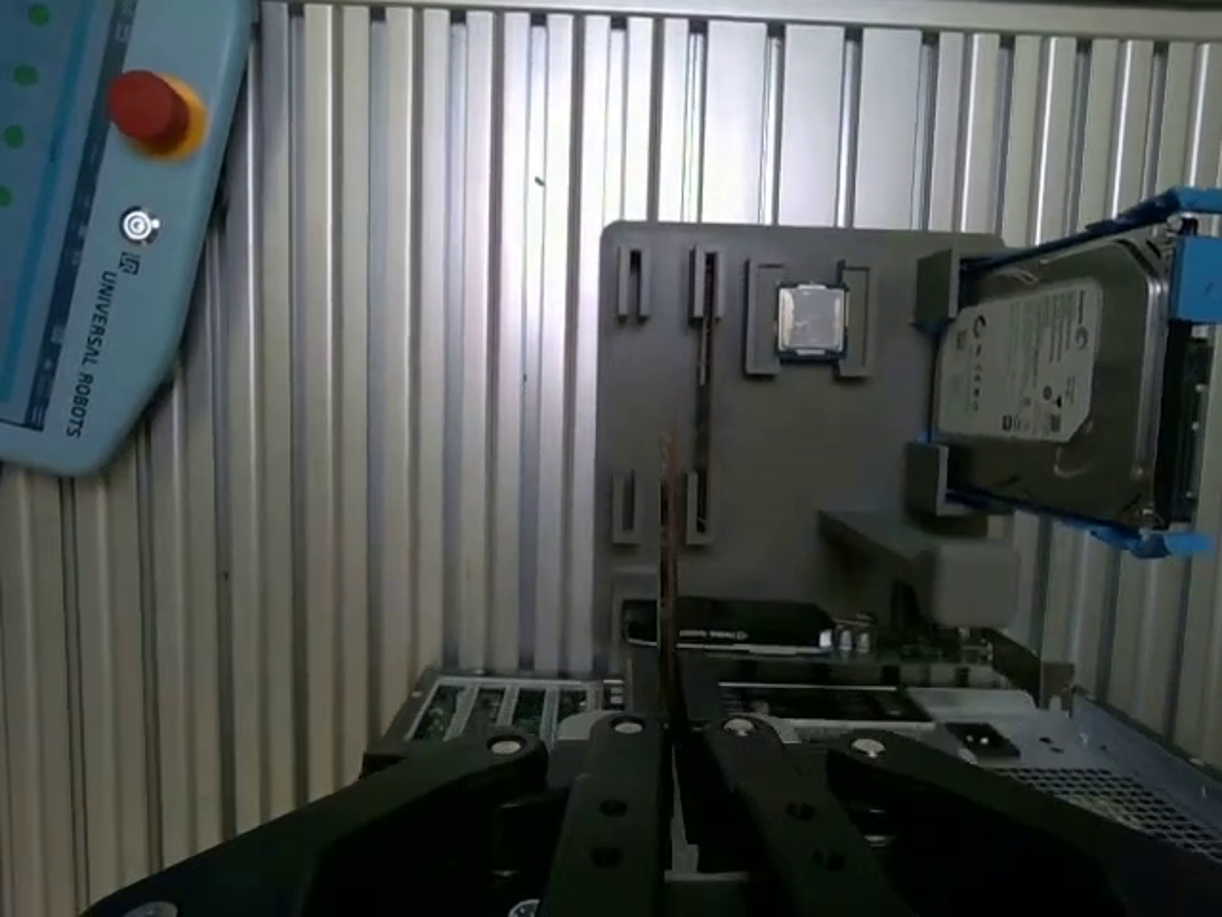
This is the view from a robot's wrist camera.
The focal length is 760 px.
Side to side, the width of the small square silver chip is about 3 cm.
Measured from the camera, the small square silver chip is 37 cm away.
